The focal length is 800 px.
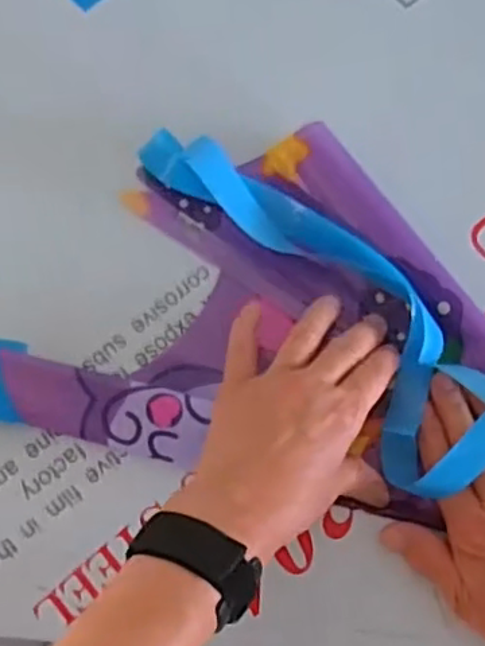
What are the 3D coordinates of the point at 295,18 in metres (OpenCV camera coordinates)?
(0.040, -0.206, 0.606)

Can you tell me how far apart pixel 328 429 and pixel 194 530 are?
9.5 centimetres

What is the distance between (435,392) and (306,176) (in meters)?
0.16

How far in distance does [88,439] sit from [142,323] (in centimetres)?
8.2

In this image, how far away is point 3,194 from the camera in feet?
1.87

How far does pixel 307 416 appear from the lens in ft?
1.37

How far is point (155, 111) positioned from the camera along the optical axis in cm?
59.5

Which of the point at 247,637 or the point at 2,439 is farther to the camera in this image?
the point at 2,439

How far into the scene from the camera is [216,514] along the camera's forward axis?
1.220ft

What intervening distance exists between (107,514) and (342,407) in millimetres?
165

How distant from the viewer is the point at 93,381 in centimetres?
48.8

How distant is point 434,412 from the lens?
0.48m

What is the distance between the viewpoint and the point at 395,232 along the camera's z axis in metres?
0.52

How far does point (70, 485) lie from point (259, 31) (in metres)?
0.34

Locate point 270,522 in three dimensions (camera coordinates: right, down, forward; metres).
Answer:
(0.013, 0.100, 0.390)

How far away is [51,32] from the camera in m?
0.60

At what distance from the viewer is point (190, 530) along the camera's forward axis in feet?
1.19

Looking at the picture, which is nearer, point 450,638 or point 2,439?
point 450,638

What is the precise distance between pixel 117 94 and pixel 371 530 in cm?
34.5

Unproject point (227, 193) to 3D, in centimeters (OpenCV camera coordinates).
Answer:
(-0.8, -7.7, 52.7)
